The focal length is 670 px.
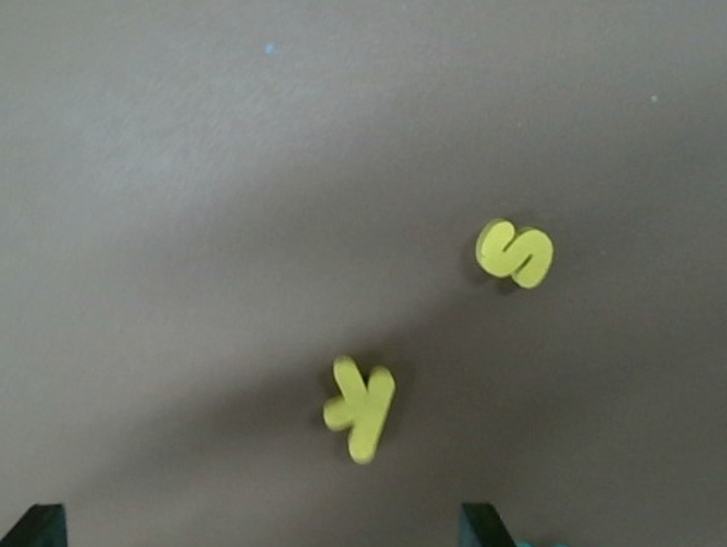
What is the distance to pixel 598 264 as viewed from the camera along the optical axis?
0.794ft

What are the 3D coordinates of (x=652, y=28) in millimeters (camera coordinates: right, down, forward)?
(96, -82, 230)

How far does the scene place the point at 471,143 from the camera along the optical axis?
231 millimetres

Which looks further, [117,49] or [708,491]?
[708,491]

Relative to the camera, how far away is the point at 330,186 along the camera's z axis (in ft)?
0.752

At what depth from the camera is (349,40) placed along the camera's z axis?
8.73 inches

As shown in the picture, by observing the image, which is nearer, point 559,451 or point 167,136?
point 167,136

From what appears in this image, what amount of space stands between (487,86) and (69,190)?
14.7 cm

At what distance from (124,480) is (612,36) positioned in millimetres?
233

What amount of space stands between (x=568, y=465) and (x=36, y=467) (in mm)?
197

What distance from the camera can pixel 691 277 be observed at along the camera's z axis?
0.806 feet

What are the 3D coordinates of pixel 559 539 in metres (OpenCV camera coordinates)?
(0.073, 0.100, 0.259)

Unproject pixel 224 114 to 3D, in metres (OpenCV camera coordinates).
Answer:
(-0.047, -0.054, 0.222)

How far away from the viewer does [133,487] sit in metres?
0.242

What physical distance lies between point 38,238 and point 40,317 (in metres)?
0.028

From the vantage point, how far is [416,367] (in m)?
0.243

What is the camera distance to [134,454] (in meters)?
0.240

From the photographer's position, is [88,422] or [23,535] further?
[88,422]

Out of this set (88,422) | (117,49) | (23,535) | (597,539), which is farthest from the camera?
(597,539)

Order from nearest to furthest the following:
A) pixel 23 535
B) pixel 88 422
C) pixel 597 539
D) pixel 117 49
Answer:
pixel 23 535, pixel 117 49, pixel 88 422, pixel 597 539

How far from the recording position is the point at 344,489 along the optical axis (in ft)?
0.815

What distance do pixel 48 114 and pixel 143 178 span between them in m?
0.038

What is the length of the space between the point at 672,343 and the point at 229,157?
0.562 feet
